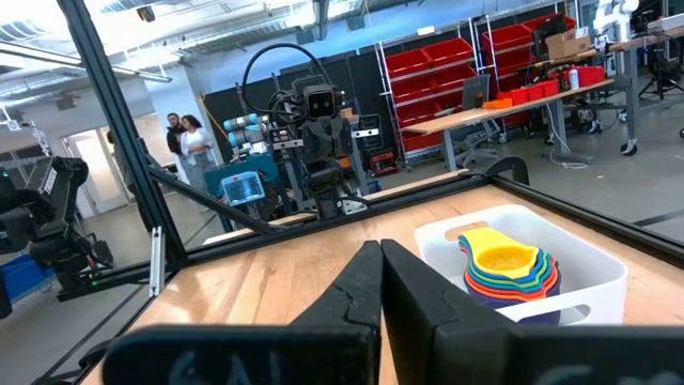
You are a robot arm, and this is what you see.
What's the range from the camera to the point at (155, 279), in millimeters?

Approx. 671 mm.

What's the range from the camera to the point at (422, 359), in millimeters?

Approx. 66 mm.

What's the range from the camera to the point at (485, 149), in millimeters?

Approx. 3801 mm.

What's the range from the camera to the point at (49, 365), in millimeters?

Approx. 2141 mm.

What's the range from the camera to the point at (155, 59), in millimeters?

Approx. 4428 mm.

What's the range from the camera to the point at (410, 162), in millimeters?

Approx. 4084 mm.

